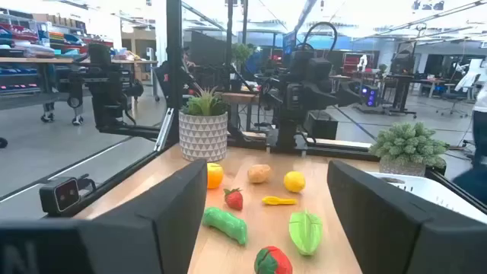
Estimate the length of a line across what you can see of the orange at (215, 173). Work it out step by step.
Physical size ≈ 4.9 cm
Edges: (215, 164), (215, 187)
Size in the image = 187 - 164 = 23 px
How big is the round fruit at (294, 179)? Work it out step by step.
Physical size ≈ 4.2 cm
Edges: (294, 171), (294, 192)
Size in the image = 192 - 171 = 21 px
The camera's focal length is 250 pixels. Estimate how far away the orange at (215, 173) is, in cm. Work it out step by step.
Distance from the camera = focal length * physical size / size in the image = 250 * 4.9 / 23 = 53.3 cm
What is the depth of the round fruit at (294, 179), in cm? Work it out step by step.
Distance from the camera = focal length * physical size / size in the image = 250 * 4.2 / 21 = 50.0 cm
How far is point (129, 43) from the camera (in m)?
4.969
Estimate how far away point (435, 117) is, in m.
4.746
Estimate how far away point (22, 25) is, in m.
3.835
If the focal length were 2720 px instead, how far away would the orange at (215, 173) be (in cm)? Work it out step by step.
Distance from the camera = focal length * physical size / size in the image = 2720 * 4.9 / 23 = 579.5 cm
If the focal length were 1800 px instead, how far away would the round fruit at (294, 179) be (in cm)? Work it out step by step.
Distance from the camera = focal length * physical size / size in the image = 1800 * 4.2 / 21 = 360.0 cm
